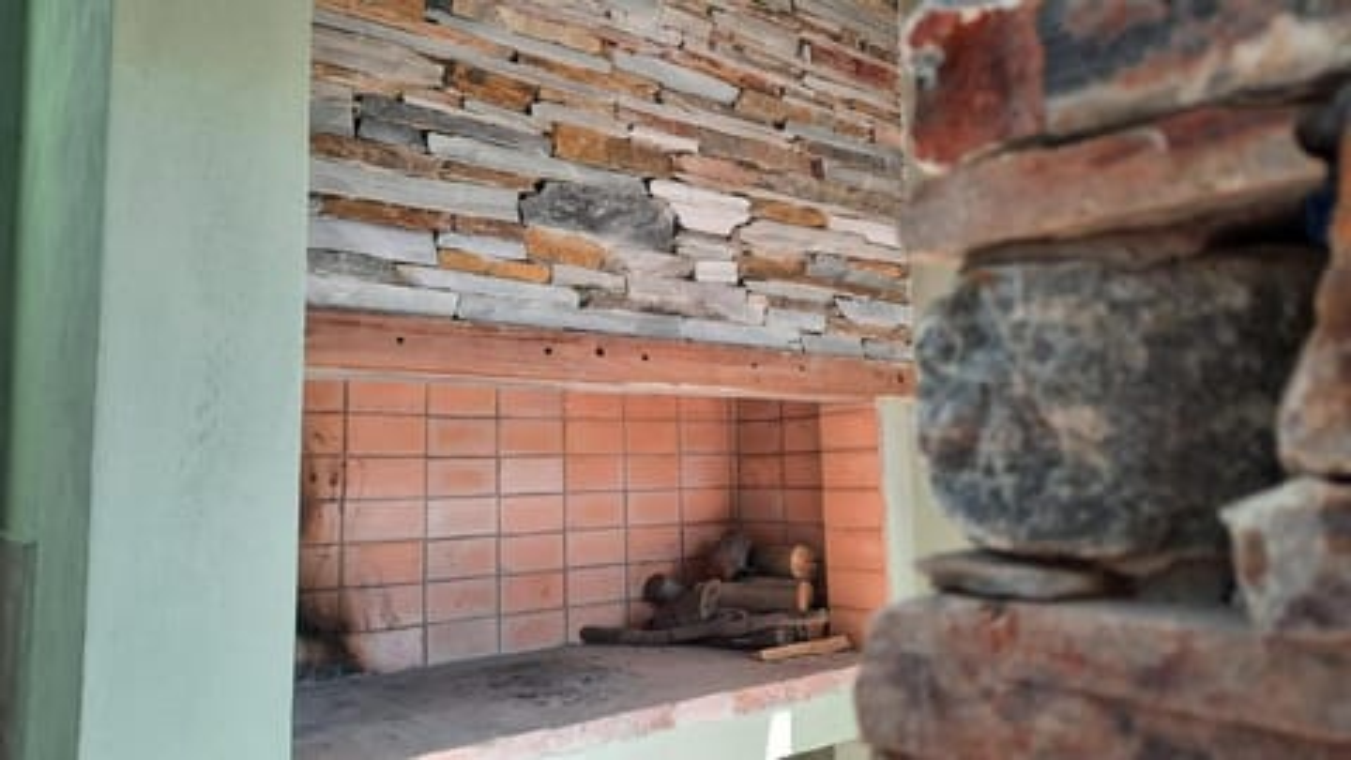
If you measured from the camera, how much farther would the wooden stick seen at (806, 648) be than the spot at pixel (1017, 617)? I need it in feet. 5.9
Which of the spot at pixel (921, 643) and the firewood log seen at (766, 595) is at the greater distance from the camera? firewood log seen at (766, 595)
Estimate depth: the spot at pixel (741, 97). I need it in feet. 9.3
